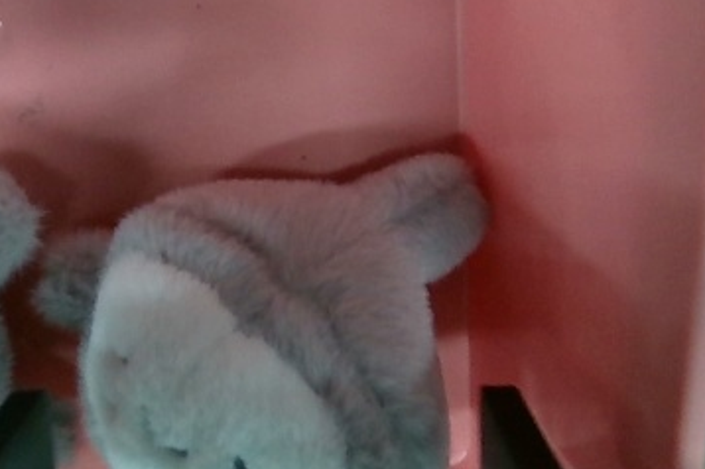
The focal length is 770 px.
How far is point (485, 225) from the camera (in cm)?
18.1
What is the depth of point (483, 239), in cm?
18.5
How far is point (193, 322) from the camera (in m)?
0.145
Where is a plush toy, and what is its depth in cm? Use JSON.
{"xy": [260, 381], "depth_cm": 14.0}
